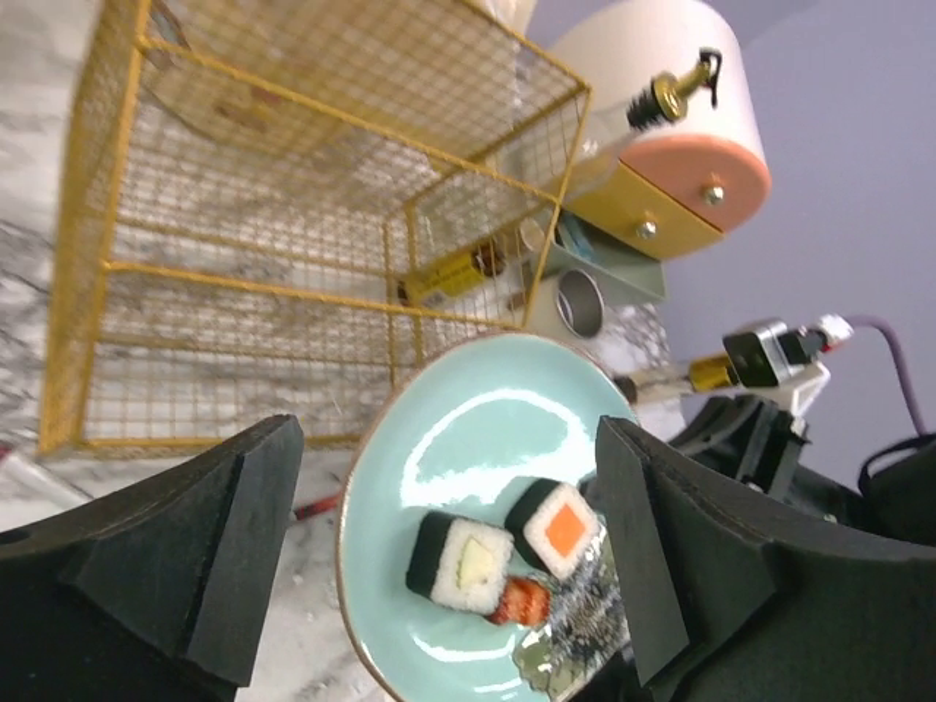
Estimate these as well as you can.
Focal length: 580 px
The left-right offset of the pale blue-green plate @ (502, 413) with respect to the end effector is 23 millimetres to the right.
